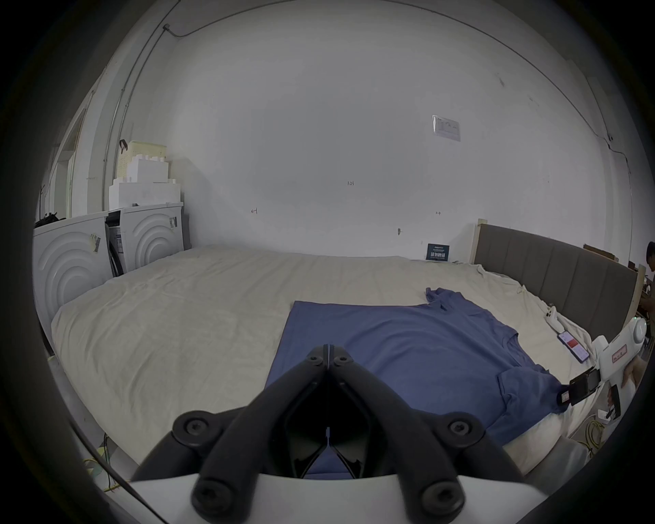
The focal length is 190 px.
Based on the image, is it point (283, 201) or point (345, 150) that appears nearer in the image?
point (345, 150)

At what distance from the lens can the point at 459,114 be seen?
0.916m

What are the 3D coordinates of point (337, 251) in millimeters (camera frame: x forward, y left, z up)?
(1269, -63, 69)

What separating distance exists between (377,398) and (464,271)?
1161 mm

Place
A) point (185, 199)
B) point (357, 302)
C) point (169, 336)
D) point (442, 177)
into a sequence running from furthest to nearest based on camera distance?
point (185, 199), point (442, 177), point (357, 302), point (169, 336)

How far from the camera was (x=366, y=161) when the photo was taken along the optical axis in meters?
1.100

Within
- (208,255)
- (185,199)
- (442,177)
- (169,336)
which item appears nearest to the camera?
(169,336)

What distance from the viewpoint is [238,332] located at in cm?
40.9

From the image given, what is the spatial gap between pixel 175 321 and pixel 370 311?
548 millimetres

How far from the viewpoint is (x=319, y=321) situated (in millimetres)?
479

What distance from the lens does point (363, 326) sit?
1.519 feet

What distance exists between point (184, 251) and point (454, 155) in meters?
1.942

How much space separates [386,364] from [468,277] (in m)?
0.799

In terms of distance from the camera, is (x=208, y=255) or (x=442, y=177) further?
(x=442, y=177)

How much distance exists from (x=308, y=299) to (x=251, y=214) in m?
0.920

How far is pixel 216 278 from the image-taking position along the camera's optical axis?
2.282 ft

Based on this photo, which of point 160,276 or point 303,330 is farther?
point 160,276

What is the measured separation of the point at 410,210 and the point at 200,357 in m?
1.282

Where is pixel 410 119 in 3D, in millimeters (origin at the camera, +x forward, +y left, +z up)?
(986, -548, 951)

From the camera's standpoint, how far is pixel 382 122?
3.325ft

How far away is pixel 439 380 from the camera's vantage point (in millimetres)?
290

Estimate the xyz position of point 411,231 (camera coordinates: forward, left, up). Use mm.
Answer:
(1194, -552, 205)

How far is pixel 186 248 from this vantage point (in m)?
1.322
